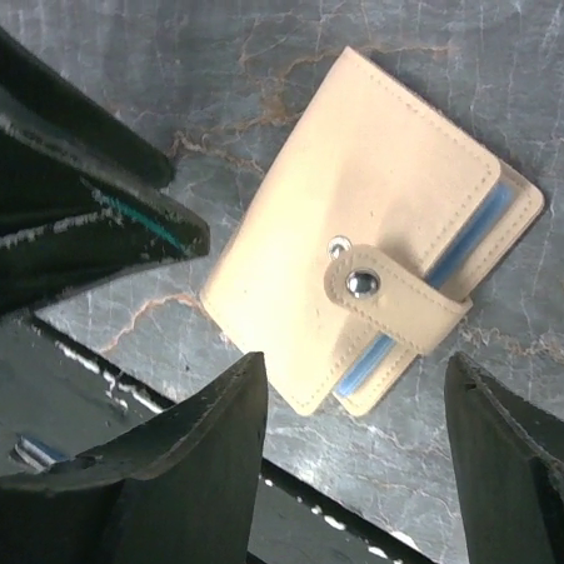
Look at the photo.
To be in line with the card holder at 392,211, the fingertips should slide 1.1 cm right.
In the gripper's forward direction, the gap from the tips to the little silver snap at 362,282 measures 1.9 cm.
The card holder lies ahead of the gripper tips, along the gripper axis, by 4.4 cm.
In the left-right direction, the little silver snap at 362,282 is displaced from the claw by 0.2 cm right.
